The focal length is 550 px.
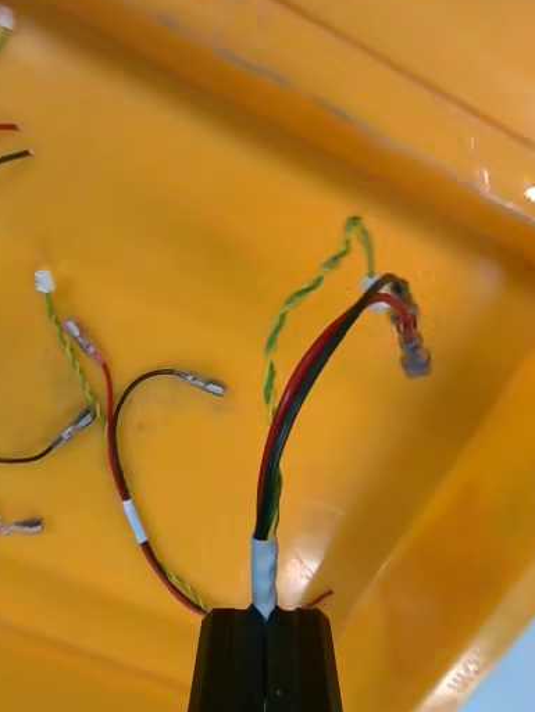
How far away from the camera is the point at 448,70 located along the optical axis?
132 mm

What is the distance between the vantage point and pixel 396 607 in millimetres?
243

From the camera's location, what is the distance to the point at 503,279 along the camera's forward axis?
21.4 cm

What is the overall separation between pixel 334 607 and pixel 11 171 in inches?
9.41

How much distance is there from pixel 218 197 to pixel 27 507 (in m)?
0.162

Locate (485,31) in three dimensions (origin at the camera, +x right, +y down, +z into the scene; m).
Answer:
(0.074, -0.111, 0.185)

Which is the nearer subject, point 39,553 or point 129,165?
point 129,165

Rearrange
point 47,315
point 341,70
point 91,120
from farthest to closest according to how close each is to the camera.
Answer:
point 47,315 > point 91,120 > point 341,70

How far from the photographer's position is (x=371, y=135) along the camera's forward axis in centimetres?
13.9

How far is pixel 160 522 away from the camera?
25.0cm

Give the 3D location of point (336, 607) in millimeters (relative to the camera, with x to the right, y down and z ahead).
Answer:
(34, 124, 268)

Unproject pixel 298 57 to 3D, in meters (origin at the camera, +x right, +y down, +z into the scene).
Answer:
(0.007, -0.071, 0.131)

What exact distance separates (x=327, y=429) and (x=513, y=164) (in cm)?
13.1

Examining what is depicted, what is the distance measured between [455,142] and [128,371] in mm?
149

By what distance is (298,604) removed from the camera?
26.7 centimetres

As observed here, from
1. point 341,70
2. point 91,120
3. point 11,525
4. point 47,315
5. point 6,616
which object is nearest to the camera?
point 341,70

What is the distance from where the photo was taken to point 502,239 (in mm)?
207

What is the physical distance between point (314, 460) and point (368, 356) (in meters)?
0.052

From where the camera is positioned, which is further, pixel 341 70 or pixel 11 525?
pixel 11 525

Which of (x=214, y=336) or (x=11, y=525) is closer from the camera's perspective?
(x=214, y=336)

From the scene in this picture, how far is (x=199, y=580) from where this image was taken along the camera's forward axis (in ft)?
0.858

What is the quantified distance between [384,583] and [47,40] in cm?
26.2

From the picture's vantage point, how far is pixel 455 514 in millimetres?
232
